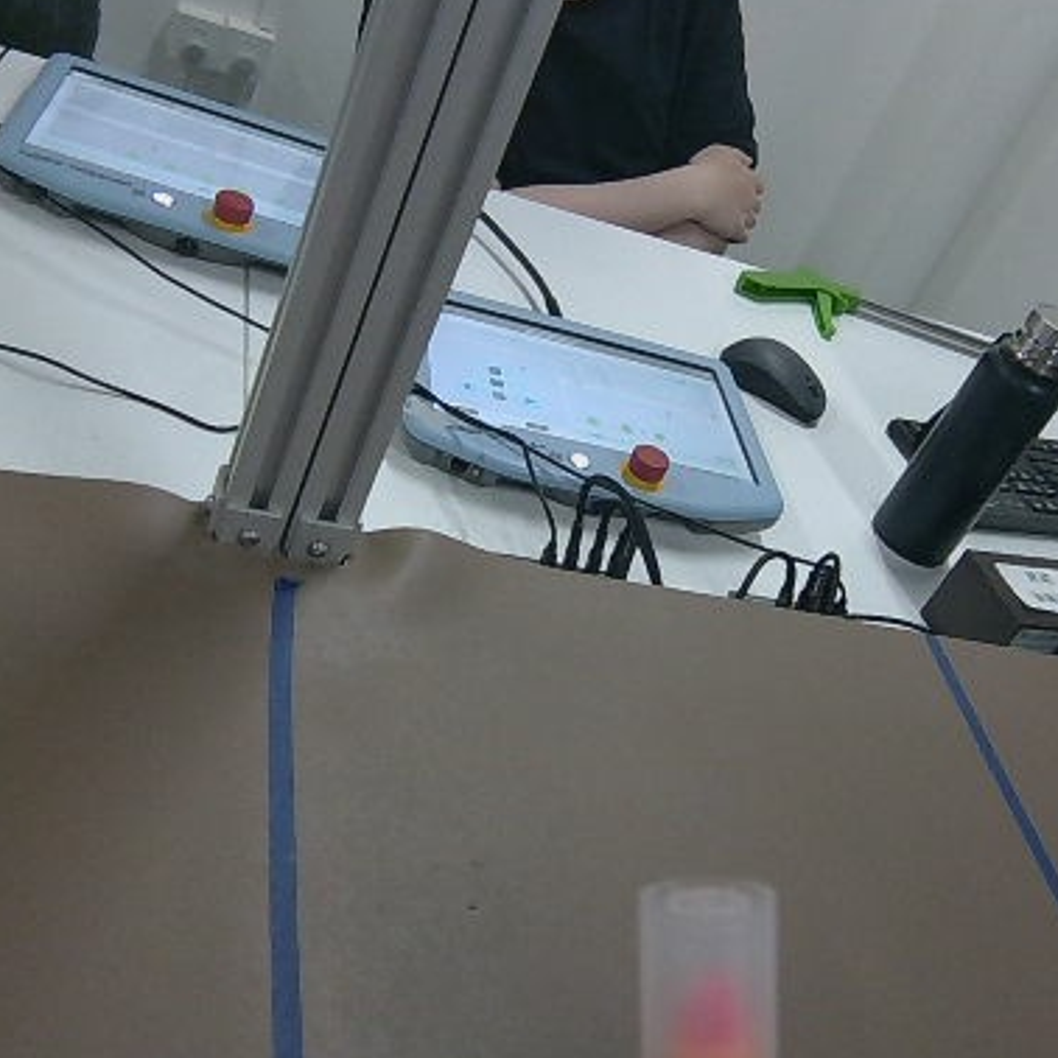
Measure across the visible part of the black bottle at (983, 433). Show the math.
Actual size ≈ 6.7 cm
Opposite edges: (947, 407), (1017, 458)
Size in pixels = √((1017 − 947)² + (458 − 407)²) = 87 px
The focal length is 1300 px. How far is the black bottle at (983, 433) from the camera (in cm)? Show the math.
Depth = focal length × actual size / size in pixels = 1300 × 6.7 / 87 = 100.1 cm
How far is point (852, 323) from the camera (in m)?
1.42
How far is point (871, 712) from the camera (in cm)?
71.4
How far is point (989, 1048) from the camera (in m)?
0.56
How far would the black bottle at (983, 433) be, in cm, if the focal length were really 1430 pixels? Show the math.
Depth = focal length × actual size / size in pixels = 1430 × 6.7 / 87 = 110.1 cm
